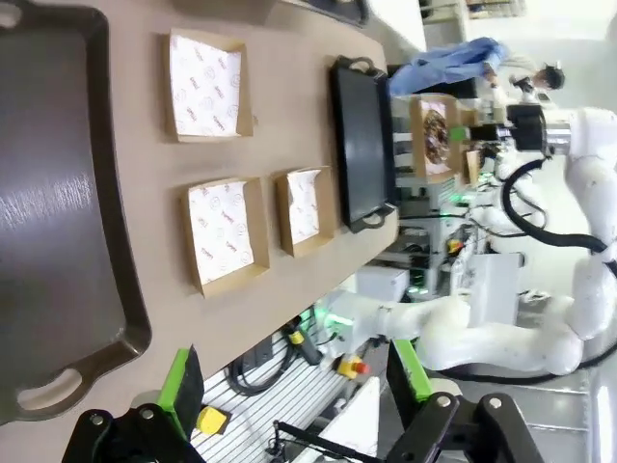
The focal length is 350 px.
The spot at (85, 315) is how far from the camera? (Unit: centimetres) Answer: 32.6
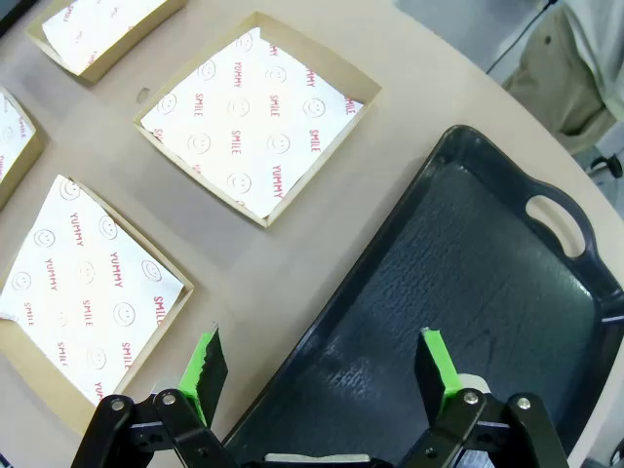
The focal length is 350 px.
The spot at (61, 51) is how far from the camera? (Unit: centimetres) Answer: 24.9
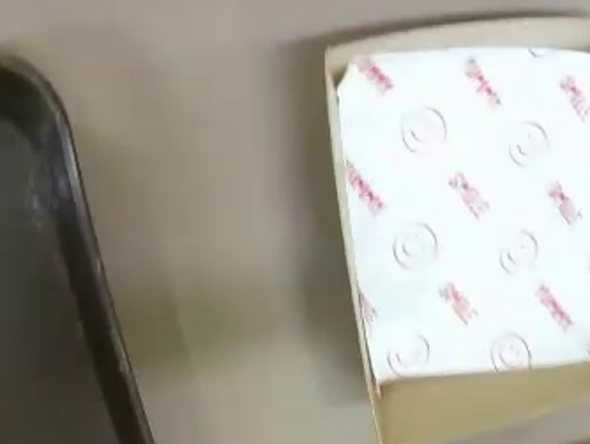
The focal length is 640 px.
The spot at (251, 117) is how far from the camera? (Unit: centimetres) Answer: 22.8
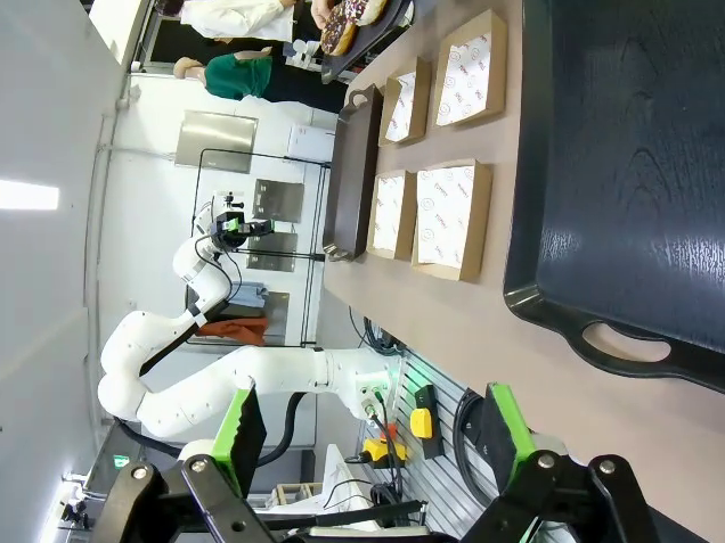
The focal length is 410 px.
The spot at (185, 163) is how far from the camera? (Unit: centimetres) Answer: 368.1
